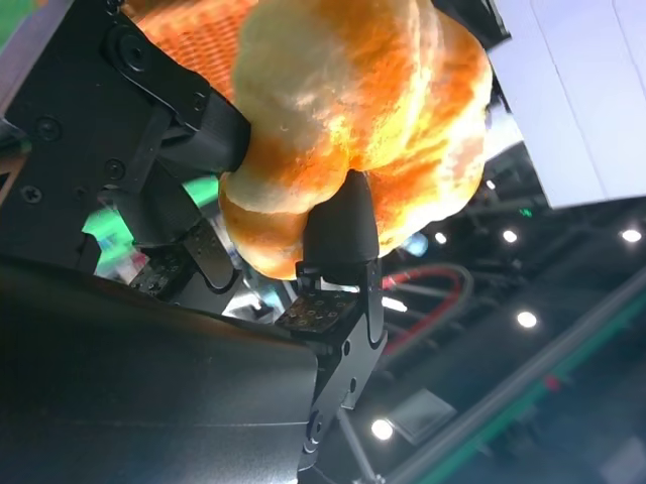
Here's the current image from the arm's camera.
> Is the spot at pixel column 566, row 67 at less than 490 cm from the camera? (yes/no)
yes
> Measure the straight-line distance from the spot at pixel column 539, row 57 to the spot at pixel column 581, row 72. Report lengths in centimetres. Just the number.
26
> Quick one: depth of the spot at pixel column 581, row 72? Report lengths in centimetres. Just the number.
211
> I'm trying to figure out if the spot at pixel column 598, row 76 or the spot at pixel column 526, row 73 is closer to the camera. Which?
spot at pixel column 598, row 76
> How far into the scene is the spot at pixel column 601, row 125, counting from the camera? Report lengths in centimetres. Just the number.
213
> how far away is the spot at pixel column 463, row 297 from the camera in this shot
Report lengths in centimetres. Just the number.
444
